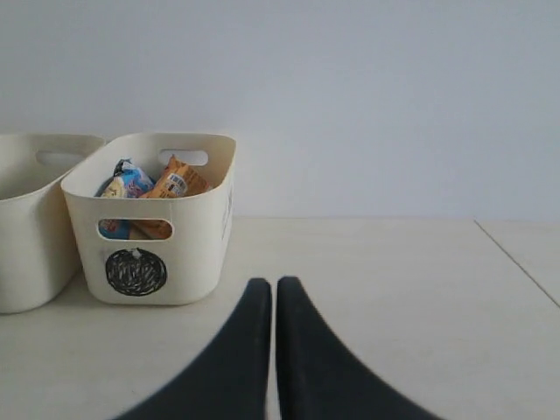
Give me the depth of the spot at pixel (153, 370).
Maybe 416mm.
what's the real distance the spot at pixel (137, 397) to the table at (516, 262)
Estimated: 514mm.
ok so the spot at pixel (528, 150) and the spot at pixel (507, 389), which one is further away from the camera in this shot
It would be the spot at pixel (528, 150).
